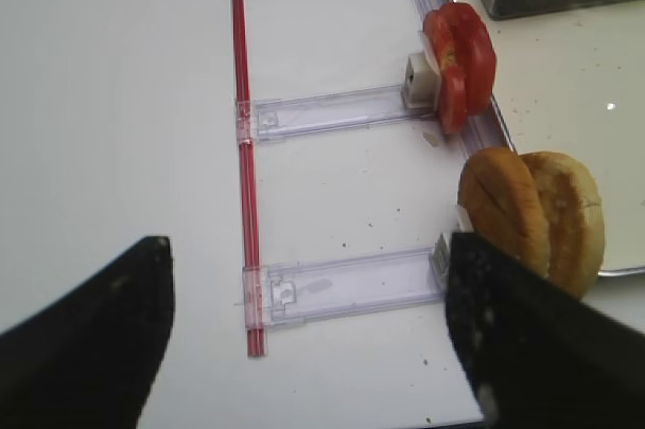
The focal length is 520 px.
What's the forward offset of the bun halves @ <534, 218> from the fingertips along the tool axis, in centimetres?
Roughly 11.9 centimetres.
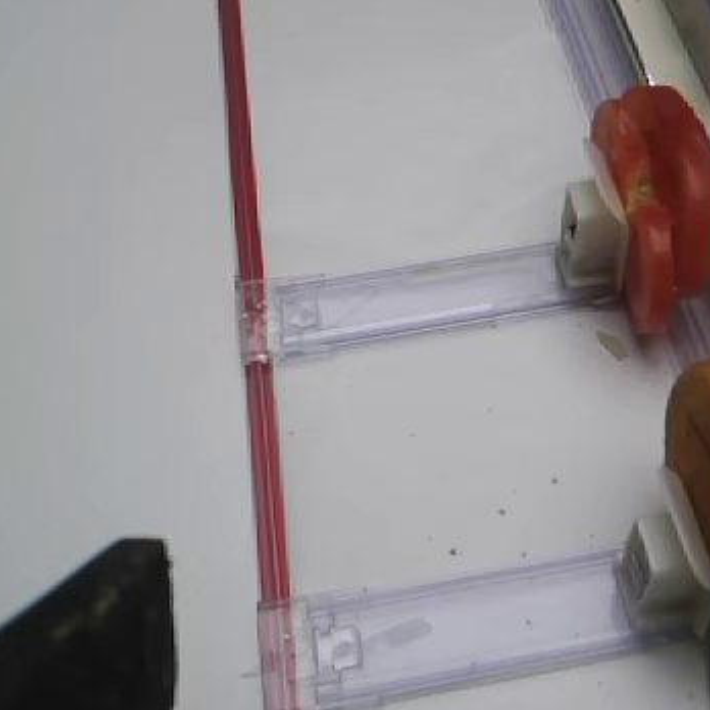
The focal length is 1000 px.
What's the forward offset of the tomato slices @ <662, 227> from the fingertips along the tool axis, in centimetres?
Roughly 23.9 centimetres.
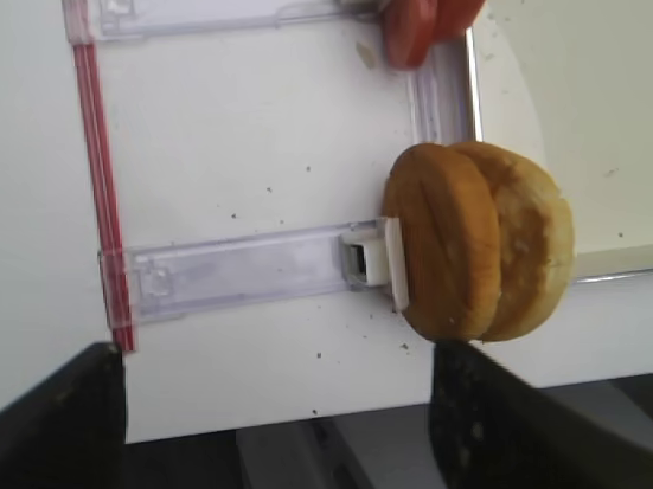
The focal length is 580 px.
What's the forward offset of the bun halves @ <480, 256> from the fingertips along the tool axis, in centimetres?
Roughly 9.4 centimetres.
